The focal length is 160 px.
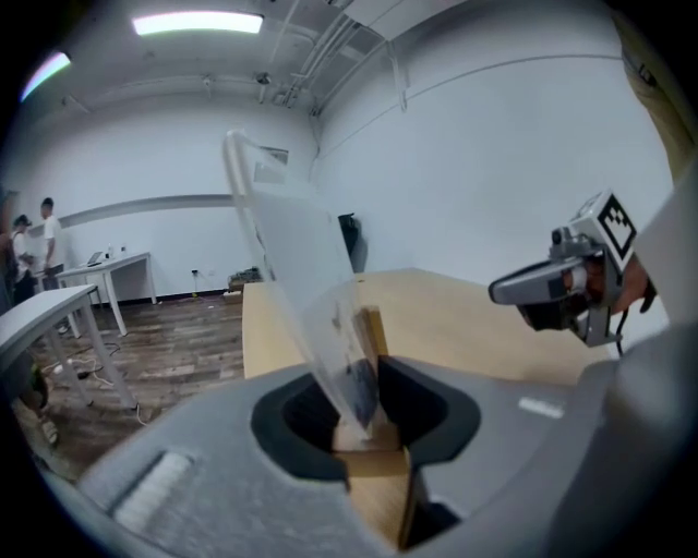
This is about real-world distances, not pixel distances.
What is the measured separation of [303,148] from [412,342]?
9.529ft

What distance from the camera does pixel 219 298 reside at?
6.464ft

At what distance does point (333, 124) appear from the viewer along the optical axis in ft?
5.917

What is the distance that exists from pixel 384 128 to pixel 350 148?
1.732 feet

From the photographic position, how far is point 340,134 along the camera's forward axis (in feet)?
5.490

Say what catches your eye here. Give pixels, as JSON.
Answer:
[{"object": "clear plastic card stand", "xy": [311, 283]}]

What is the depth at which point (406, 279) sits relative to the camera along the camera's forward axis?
0.779 metres

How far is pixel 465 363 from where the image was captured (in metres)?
0.239

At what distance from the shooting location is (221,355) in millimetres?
1024

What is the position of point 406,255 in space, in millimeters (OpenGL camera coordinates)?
(370, 150, -1141)

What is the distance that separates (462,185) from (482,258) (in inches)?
16.53

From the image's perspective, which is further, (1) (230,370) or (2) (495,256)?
(1) (230,370)

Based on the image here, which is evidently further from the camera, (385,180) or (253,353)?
(385,180)

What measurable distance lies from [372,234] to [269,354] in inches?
51.46

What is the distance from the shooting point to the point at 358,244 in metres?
1.595

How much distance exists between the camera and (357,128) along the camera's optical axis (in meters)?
1.419

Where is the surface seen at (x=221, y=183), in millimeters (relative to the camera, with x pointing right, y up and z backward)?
(-1768, 1244, -1676)

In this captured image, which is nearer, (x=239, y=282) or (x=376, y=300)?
(x=376, y=300)
